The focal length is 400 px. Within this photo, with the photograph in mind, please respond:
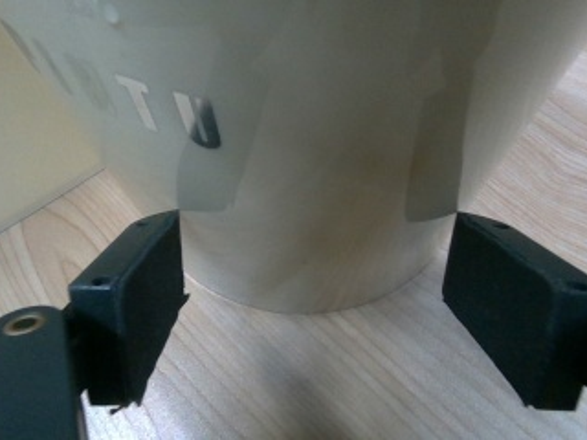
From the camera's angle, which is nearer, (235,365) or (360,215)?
(360,215)

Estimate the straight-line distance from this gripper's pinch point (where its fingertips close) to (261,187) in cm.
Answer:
3.2

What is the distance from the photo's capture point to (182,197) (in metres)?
0.08

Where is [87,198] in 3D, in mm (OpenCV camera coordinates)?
(-93, -10, 175)

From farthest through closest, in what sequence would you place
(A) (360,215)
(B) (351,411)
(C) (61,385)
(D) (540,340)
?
(B) (351,411), (A) (360,215), (D) (540,340), (C) (61,385)

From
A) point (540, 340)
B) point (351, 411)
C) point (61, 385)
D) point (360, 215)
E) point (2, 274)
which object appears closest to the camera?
point (61, 385)

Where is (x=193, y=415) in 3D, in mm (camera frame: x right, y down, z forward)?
(-32, 63, 127)

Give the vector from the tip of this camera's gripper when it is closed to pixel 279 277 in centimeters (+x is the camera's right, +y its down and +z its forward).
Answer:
(-0.8, 1.1, 0.8)

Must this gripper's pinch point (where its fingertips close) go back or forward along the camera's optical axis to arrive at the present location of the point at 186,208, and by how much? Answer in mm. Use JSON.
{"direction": "back", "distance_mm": 29}

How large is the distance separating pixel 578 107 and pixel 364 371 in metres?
0.17

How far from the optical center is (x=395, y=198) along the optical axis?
9.2 cm

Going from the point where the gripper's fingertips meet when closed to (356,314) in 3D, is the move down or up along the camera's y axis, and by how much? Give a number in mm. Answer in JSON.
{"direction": "down", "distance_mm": 27}

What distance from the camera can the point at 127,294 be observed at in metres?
0.07

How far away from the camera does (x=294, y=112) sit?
0.219ft

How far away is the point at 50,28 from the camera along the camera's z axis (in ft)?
0.21

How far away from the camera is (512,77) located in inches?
2.80

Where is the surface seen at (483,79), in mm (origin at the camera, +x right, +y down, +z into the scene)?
(32, -24, 68)

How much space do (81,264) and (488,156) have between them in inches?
5.90

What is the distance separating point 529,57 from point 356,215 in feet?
0.15

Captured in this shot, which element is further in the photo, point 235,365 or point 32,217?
point 32,217

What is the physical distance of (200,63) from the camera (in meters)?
0.06

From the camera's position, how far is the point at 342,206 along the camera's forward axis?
9.0 cm

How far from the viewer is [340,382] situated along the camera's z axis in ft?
0.43

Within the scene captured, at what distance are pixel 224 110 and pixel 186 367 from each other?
3.91 inches

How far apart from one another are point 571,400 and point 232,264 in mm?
82

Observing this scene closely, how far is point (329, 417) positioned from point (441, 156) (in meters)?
0.09

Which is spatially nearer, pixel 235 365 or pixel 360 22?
pixel 360 22
